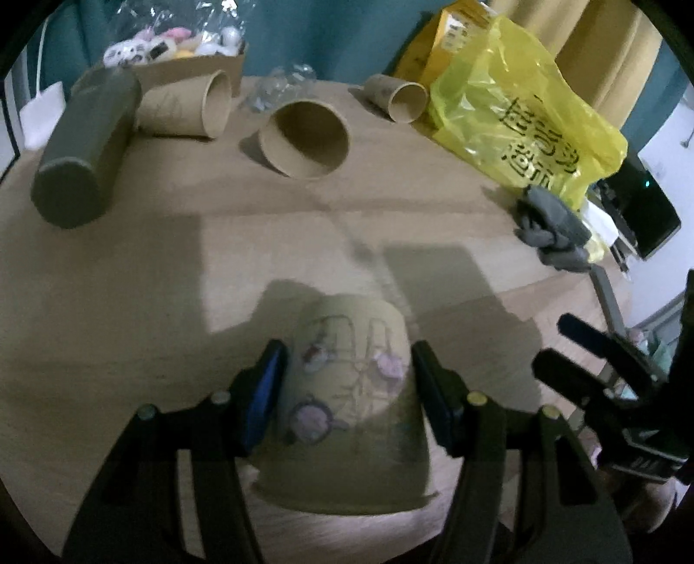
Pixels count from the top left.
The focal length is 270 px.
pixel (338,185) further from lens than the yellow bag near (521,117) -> No
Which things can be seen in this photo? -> There are several brown paper cups, a dark bottle-like object, a yellow plastic bag, an orange-yellow package, crumpled clear plastic, a box of small plush-looking items, a dark bundled cloth-like item and black gripper parts.
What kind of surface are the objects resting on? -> They are on a light wooden tabletop.
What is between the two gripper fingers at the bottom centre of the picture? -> It is an upside-down brown paper cup with drawings on it.
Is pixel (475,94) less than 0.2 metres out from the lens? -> No
